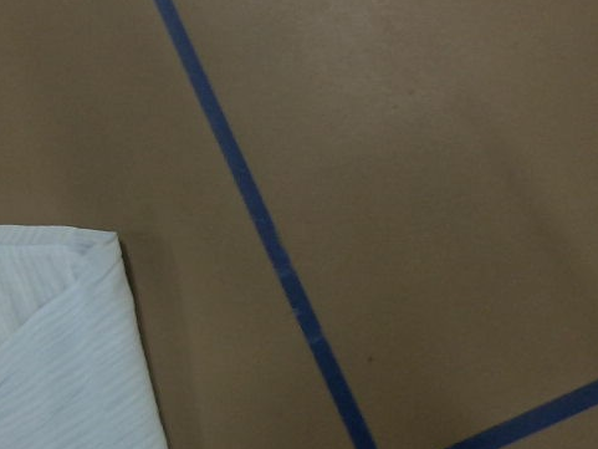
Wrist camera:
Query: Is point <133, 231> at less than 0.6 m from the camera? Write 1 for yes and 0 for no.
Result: 1
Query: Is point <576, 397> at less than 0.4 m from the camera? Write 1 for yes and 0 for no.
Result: 1
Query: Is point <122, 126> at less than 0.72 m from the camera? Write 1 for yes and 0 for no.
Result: 1
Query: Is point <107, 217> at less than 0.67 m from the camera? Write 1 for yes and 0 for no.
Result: 1
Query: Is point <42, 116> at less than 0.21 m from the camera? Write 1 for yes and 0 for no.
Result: 0
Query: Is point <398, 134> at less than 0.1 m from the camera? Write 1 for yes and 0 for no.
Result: 0
